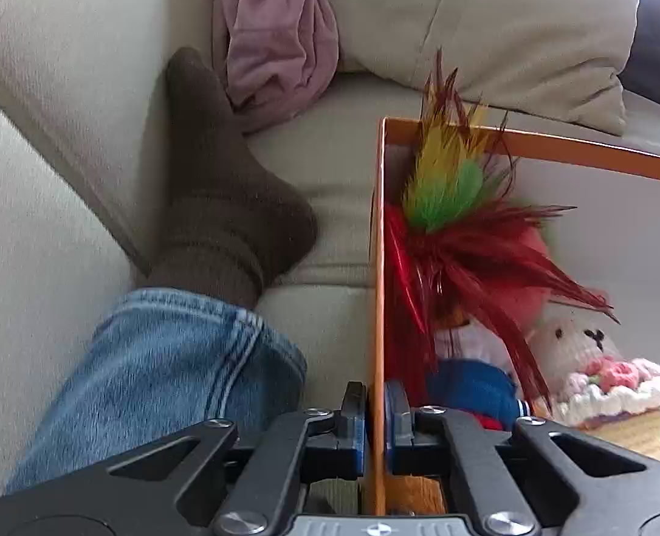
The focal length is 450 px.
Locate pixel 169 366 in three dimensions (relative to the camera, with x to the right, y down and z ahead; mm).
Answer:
(-73, 43, 193)

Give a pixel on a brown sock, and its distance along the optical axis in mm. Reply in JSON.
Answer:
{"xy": [230, 205], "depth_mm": 297}

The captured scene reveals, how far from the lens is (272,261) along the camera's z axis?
30.8 cm

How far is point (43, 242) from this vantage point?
8.89 inches

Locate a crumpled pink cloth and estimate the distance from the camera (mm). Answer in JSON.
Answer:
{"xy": [271, 22], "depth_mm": 366}

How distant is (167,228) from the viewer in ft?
0.957

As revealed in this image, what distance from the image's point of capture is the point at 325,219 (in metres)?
0.337

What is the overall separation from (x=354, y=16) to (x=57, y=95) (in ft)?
0.946

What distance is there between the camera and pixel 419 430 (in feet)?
0.339

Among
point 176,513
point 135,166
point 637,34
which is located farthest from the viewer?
point 637,34

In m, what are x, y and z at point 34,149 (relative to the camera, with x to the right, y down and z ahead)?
(-0.184, -0.073, 0.231)

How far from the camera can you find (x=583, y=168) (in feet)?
0.729

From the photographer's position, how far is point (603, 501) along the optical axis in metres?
0.056

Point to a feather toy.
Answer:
(454, 216)

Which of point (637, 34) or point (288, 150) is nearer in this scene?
point (288, 150)

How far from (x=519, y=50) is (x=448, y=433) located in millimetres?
417

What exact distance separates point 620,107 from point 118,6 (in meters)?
0.484

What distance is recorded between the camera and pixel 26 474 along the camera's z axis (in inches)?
5.29
